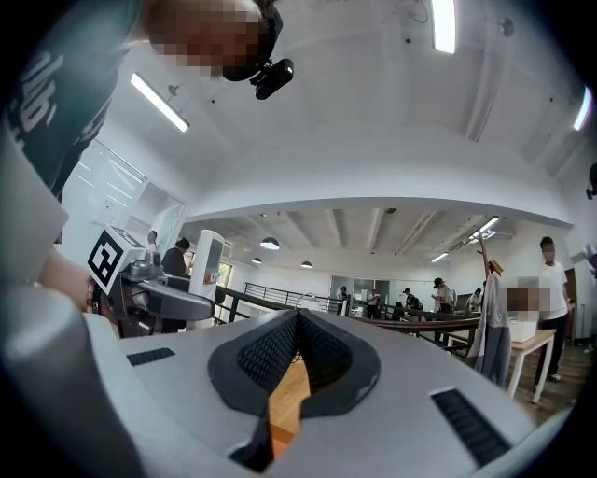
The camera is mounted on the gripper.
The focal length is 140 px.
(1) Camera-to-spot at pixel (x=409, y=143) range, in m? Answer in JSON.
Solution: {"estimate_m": 1.36}
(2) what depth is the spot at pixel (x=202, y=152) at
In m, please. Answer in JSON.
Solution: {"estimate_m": 2.53}
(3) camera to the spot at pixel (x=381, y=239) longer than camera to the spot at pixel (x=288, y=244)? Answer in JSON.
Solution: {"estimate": false}
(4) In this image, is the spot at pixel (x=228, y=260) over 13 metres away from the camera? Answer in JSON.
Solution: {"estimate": false}
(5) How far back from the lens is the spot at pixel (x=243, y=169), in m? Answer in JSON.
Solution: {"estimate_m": 2.34}
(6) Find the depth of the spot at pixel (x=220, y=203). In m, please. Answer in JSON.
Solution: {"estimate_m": 2.21}
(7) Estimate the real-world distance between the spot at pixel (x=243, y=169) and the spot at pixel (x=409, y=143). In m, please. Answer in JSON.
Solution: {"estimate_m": 2.67}
